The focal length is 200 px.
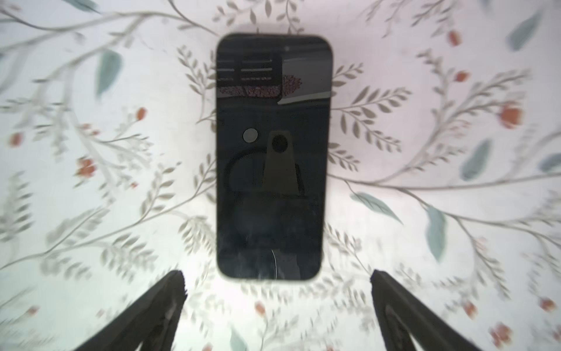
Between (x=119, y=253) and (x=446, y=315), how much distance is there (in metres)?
0.242

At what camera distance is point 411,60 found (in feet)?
0.427

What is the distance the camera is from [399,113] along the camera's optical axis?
0.133 meters

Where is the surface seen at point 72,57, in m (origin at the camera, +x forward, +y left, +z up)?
(0.127, 0.134, 0.069)

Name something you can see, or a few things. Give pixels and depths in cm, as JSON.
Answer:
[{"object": "phone", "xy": [273, 157], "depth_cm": 12.7}]

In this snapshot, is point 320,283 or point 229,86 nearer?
point 229,86

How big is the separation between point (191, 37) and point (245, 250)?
13.5 centimetres

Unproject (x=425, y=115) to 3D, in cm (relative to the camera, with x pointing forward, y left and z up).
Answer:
(13.3, -10.1, 3.6)

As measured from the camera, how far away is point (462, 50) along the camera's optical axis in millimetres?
130

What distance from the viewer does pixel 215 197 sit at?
13.7cm

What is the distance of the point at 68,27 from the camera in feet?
0.413

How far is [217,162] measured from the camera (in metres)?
0.127

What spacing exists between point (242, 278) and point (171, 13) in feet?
0.558

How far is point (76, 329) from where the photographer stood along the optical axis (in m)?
0.143

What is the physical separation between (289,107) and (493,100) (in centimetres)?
14.0

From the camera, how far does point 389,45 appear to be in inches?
5.09
